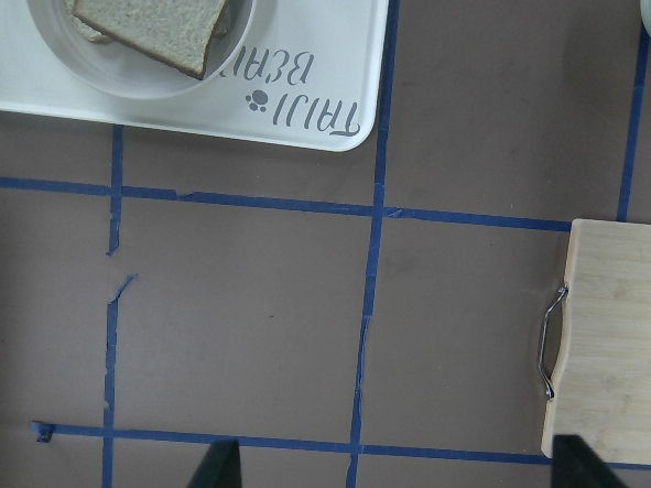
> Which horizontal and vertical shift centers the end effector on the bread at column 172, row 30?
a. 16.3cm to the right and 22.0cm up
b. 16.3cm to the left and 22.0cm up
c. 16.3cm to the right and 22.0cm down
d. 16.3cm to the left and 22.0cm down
b. 16.3cm to the left and 22.0cm up
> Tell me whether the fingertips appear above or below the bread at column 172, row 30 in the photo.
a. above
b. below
b. below
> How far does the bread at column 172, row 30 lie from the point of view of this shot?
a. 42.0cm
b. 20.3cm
a. 42.0cm
